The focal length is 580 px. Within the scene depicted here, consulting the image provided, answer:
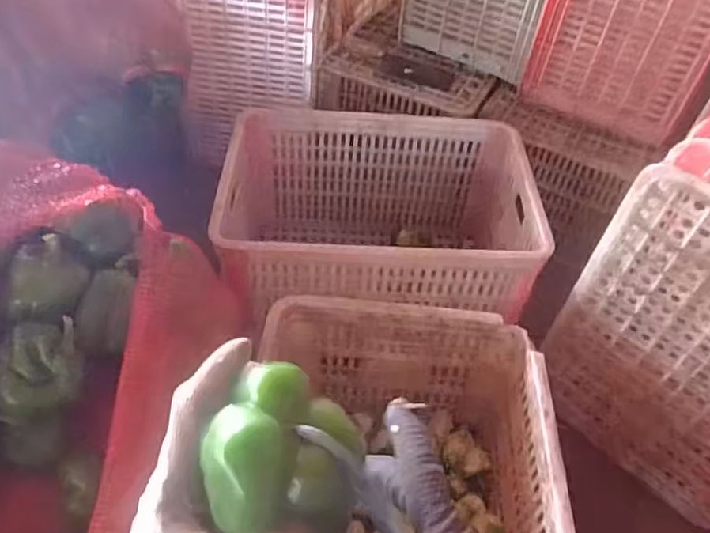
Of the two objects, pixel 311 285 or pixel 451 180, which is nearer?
pixel 311 285

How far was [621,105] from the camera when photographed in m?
1.045

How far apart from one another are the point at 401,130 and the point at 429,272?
334 mm

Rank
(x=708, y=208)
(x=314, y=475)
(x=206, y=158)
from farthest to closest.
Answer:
(x=206, y=158) > (x=708, y=208) > (x=314, y=475)

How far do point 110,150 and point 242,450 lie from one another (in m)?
0.872

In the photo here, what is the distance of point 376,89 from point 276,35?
21.8cm

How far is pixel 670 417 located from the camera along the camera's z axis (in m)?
0.826

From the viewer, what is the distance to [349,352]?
838 mm

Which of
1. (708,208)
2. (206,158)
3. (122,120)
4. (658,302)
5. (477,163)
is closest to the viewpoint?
(708,208)

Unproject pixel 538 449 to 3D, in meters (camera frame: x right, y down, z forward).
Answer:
(0.213, 0.212, 0.681)

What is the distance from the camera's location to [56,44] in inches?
35.37

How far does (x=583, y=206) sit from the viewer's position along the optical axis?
3.590 feet

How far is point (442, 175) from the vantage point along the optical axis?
116.0cm

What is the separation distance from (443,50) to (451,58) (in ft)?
0.075

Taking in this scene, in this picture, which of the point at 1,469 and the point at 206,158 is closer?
the point at 1,469

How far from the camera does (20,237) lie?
2.072ft

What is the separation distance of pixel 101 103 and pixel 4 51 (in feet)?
0.494

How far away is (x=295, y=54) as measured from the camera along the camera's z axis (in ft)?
3.701

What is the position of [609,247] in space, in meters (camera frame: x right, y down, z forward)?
(0.334, -0.025, 0.764)

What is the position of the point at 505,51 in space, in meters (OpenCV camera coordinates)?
(0.289, -0.412, 1.109)

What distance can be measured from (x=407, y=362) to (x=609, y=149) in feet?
1.907

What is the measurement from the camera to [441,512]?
11.23 inches

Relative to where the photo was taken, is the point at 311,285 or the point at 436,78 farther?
the point at 436,78
